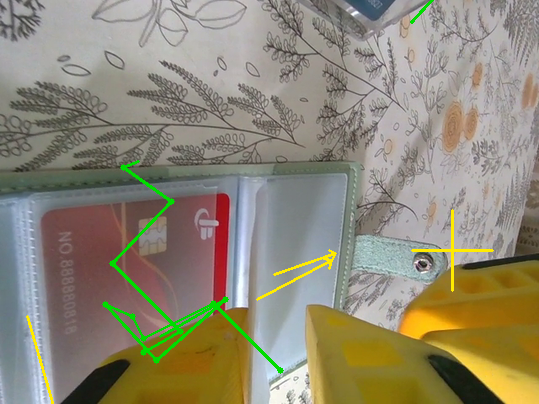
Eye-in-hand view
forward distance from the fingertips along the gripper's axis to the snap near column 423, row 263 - 3 in.
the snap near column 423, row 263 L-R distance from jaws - Right 3 in.
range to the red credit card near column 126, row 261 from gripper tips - 2 in.
